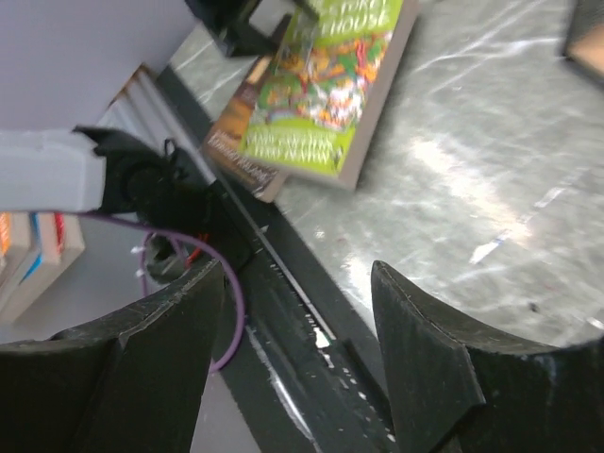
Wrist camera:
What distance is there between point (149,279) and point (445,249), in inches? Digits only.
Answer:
13.9
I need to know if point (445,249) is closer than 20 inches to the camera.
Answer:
yes
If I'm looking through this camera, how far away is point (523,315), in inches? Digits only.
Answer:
10.9
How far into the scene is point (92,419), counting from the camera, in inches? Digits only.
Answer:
2.5
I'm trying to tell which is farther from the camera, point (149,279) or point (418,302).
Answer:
point (149,279)
